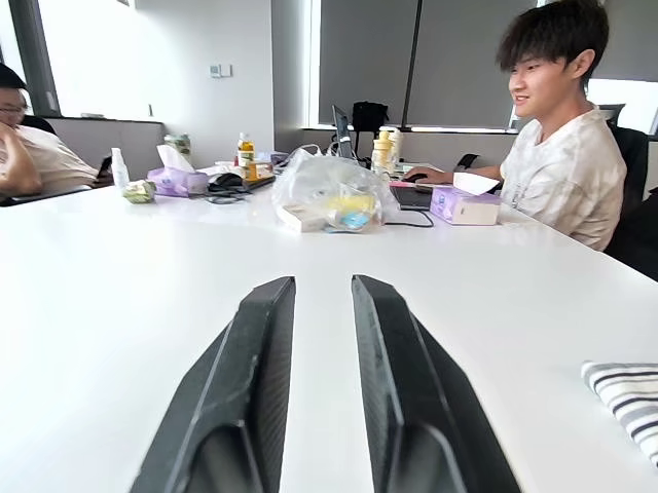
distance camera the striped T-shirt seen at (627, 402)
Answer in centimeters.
23 centimeters.
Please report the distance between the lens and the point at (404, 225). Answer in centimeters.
66 centimeters.
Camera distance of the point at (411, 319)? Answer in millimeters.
70 millimeters.
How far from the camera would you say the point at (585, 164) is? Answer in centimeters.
75 centimeters.
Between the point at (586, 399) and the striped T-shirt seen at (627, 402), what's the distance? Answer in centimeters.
3 centimeters.
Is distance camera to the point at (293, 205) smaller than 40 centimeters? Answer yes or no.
No.
